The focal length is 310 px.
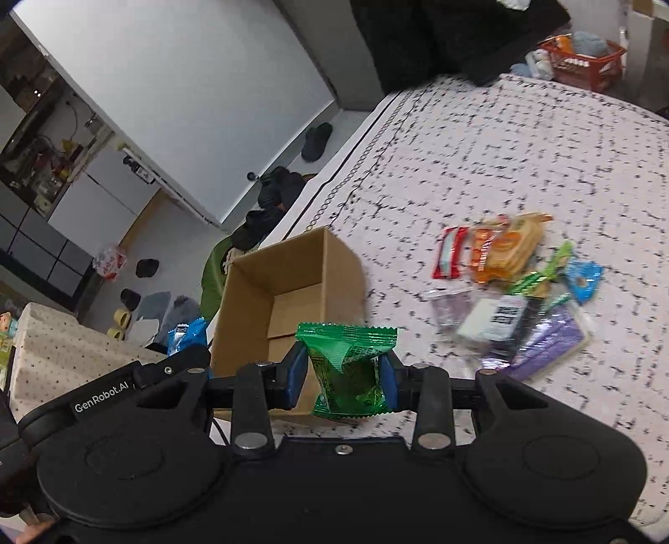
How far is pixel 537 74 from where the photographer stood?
0.41 metres

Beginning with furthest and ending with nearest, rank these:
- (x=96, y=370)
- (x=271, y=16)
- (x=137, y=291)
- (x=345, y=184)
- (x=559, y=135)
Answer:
(x=137, y=291) → (x=271, y=16) → (x=96, y=370) → (x=345, y=184) → (x=559, y=135)

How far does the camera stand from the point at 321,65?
1.34 m

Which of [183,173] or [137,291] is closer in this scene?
[183,173]

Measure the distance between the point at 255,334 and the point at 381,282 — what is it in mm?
180

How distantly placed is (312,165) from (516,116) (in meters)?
1.14

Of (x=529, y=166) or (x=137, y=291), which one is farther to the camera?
(x=137, y=291)

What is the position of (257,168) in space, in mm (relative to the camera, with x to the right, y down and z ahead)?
(-413, -517, 1405)

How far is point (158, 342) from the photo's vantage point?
1268 mm

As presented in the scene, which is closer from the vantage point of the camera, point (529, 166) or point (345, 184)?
point (529, 166)

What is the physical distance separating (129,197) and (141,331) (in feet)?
3.99

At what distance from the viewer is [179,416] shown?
0.06 m

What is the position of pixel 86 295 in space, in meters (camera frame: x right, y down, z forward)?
(-2.335, 0.184, 2.115)

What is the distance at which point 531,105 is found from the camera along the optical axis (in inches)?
15.59

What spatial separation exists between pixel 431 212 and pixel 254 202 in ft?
3.93

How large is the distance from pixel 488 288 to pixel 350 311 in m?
0.15

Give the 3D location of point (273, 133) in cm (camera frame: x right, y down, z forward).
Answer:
(-34.2, -69.0, 138.1)

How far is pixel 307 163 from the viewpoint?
144.3cm

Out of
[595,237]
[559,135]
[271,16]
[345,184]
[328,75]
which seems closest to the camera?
[595,237]

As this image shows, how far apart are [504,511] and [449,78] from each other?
0.67 meters

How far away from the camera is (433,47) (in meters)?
0.45

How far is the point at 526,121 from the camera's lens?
1.253ft

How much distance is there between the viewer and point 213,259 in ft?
4.50
